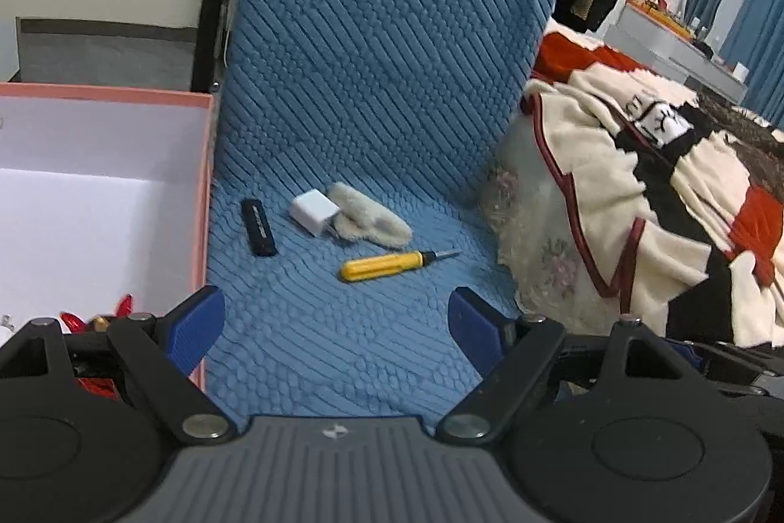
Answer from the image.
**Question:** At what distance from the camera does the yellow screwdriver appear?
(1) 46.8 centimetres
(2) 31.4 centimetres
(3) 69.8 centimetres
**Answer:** 1

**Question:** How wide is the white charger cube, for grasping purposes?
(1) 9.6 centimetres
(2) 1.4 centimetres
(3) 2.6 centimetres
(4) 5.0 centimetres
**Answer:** 4

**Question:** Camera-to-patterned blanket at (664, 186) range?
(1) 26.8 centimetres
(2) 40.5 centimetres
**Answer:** 2

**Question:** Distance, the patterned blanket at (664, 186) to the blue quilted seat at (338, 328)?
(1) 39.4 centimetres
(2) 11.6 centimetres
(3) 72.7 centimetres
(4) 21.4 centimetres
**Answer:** 1

